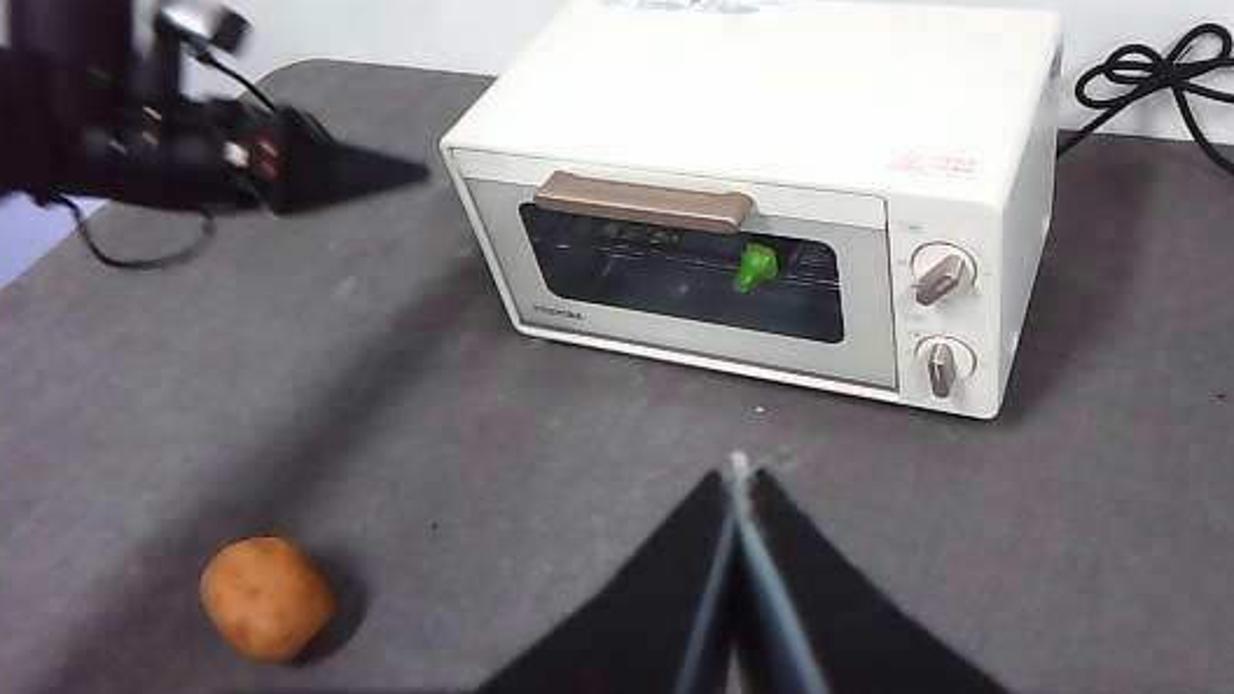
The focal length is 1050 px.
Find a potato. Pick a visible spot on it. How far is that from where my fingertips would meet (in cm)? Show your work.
Where the fingertips would meet: at (749, 544), depth ≈ 12.3 cm
Potato: at (267, 592), depth ≈ 61.7 cm
Ahead = object depth - fingertip depth = 61.7 - 12.3 = 49.4 cm
Right of the fingertips ≈ -27.7 cm
Down from the fingertips ≈ 14.6 cm
Distance = √(ahead² + right² + down²) = √(49.4² + (-27.7)² + 14.6²) = 58.5 cm
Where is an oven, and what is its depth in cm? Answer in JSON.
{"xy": [772, 176], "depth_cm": 60.0}
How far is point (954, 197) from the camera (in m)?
0.564
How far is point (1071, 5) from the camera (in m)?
0.859
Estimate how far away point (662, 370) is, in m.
0.778
